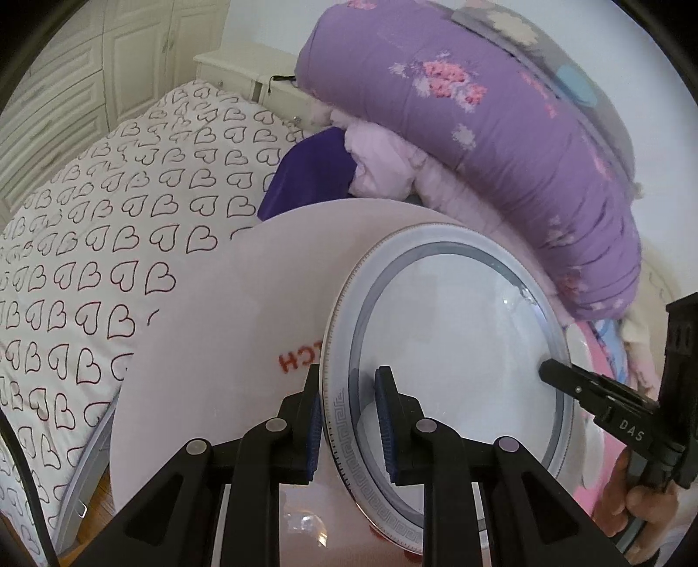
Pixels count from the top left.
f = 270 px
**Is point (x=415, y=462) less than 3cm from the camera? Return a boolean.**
False

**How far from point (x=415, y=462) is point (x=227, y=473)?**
About 5.4cm, straight-line.

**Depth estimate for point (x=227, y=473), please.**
6.1cm.

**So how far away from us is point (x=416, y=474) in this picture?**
I'd say 6.4cm.

